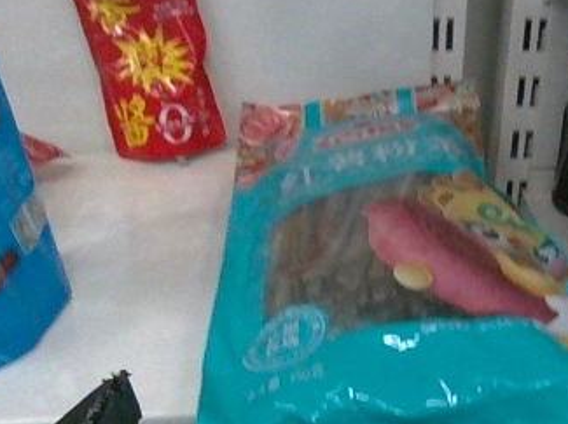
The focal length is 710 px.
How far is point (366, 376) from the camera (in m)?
0.296
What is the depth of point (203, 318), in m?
0.391
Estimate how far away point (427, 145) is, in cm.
47.0
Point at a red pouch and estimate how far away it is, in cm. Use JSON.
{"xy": [138, 13], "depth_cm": 54.9}
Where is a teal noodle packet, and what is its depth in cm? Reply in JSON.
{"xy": [395, 309], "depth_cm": 32.3}
